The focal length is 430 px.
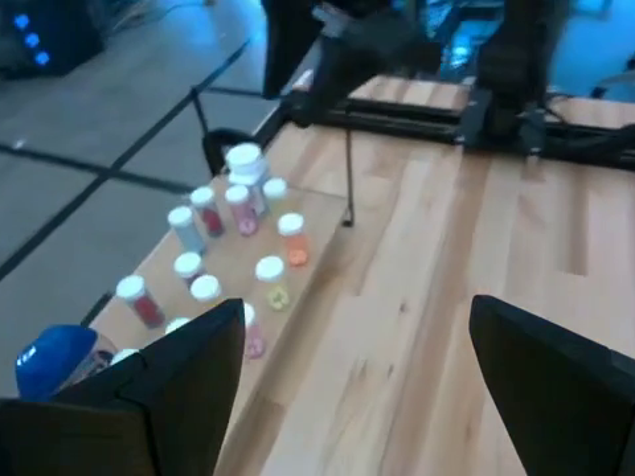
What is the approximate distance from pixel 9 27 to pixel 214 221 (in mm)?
3164

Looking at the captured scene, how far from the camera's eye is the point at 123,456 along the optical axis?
0.053 m

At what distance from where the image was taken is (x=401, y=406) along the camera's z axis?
41.4 centimetres

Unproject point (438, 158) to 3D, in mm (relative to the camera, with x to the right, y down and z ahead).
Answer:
(188, -124, 667)

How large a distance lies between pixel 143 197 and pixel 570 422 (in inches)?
82.59

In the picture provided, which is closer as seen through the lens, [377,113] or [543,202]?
[543,202]

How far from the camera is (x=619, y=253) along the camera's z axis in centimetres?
51.1

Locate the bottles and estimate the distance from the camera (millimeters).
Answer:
[244,214], 510 millimeters

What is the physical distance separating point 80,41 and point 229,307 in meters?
3.616

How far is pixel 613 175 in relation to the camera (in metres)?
0.606

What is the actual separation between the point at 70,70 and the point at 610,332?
11.539 feet

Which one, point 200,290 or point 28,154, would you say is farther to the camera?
point 28,154

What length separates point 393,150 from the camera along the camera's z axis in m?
0.692

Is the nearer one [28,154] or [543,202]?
[543,202]

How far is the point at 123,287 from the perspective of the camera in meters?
0.409

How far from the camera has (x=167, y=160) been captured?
2.157 m

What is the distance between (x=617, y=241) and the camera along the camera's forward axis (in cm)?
52.4

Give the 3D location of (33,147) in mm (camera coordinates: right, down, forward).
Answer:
(-1575, -503, 2364)
